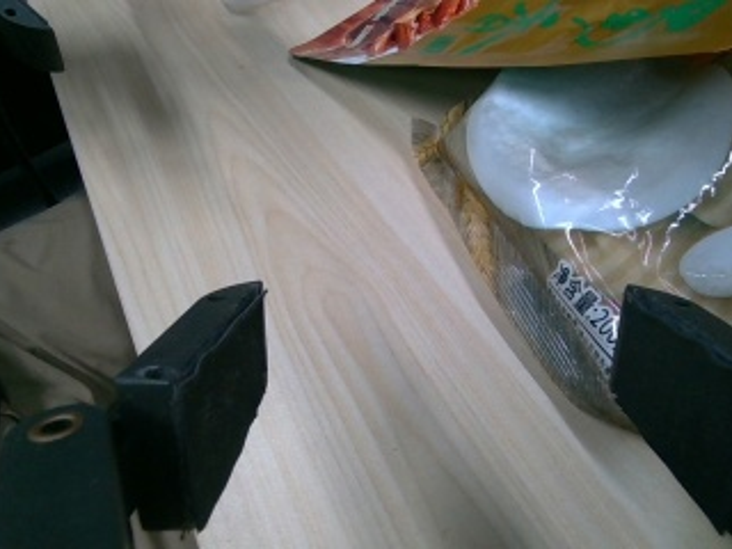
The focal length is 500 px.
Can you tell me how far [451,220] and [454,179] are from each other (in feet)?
0.053

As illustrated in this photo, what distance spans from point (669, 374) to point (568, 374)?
0.064 metres

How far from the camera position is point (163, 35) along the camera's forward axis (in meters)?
0.315

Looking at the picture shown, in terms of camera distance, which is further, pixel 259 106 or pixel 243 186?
pixel 259 106

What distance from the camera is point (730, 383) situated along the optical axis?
6.4 centimetres

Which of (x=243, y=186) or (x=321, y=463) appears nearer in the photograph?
(x=321, y=463)

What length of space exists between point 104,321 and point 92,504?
305 millimetres

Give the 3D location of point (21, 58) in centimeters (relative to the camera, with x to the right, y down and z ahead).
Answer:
(-12.3, -7.8, 18.4)

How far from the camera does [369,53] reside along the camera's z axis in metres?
0.237

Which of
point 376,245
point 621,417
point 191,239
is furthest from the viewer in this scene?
point 191,239

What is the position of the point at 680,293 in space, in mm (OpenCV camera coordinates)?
(83, 5, 127)

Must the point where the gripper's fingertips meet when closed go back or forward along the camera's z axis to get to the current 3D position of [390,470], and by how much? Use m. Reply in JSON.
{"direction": "forward", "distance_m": 0.034}

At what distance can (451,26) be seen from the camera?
214 millimetres

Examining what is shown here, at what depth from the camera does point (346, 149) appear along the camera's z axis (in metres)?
0.227

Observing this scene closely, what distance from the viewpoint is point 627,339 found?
0.088m

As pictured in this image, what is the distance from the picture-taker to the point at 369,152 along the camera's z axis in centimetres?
22.3

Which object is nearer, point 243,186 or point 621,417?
point 621,417

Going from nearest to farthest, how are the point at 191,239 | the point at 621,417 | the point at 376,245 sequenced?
the point at 621,417 < the point at 376,245 < the point at 191,239

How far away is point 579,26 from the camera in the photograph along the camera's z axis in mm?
166

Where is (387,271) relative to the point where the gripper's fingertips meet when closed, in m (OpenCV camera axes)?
(-0.006, -0.008, 0.073)

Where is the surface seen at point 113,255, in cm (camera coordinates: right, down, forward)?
(-10.7, -0.8, 21.7)

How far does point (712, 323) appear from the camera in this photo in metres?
0.076

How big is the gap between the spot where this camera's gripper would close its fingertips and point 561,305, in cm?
4.8

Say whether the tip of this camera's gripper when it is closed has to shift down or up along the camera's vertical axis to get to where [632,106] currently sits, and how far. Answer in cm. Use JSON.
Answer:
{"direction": "up", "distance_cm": 5.9}

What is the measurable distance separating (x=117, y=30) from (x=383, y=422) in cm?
31.6

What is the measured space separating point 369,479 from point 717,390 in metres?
0.102

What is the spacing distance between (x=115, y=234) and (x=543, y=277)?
181 millimetres
